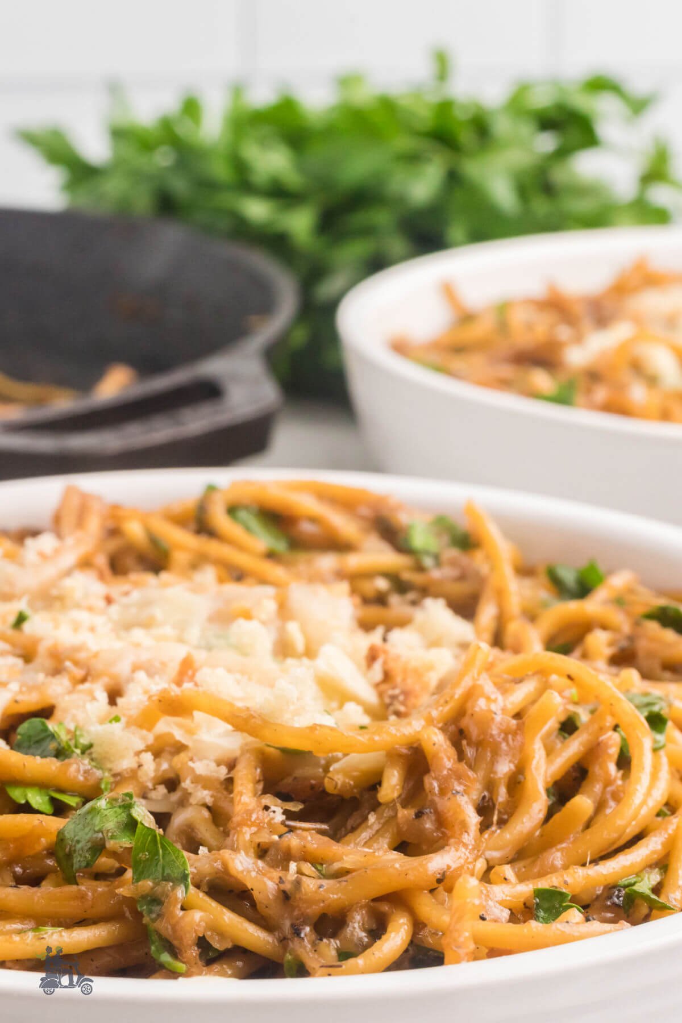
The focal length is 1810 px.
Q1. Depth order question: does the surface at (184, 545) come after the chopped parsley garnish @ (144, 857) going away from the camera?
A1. Yes.

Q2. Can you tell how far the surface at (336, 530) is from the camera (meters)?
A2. 0.342 meters or so.

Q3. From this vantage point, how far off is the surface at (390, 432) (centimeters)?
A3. That's 38.2 centimeters.

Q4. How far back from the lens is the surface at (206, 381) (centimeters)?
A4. It's 37.0 centimeters away.

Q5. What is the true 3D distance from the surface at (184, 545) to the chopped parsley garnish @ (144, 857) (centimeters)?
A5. Around 7.7 centimeters, point to point.

